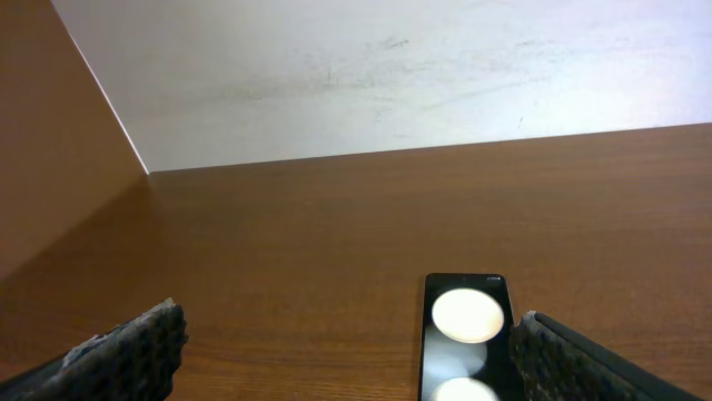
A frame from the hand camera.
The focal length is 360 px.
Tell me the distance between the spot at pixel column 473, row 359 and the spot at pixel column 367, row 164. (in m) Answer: Approximately 0.378 meters
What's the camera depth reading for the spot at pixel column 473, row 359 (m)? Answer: Approximately 0.265 meters
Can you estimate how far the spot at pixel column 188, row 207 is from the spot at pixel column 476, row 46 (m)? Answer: Approximately 0.498 meters
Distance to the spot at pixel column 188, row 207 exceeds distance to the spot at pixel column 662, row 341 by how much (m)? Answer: Approximately 0.309 meters
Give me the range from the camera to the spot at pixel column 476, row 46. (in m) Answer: Approximately 0.523 meters
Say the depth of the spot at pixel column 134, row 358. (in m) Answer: Approximately 0.077 meters
